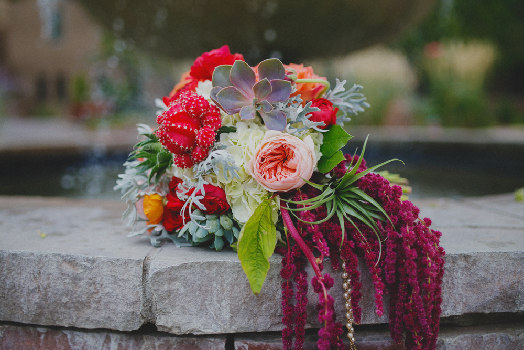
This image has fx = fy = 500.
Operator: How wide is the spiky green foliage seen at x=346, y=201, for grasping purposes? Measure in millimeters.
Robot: roughly 118 millimeters
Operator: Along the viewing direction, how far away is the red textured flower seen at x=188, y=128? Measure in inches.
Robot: roughly 21.1 inches
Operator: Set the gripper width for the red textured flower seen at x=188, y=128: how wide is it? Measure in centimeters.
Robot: roughly 6.6 centimeters
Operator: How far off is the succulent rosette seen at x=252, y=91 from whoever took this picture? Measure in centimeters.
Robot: roughly 54.7 centimeters
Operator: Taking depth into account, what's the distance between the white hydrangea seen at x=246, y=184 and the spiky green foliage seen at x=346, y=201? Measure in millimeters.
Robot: roughly 112 millimeters
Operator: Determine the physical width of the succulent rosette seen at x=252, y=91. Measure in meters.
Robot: roughly 0.084 meters
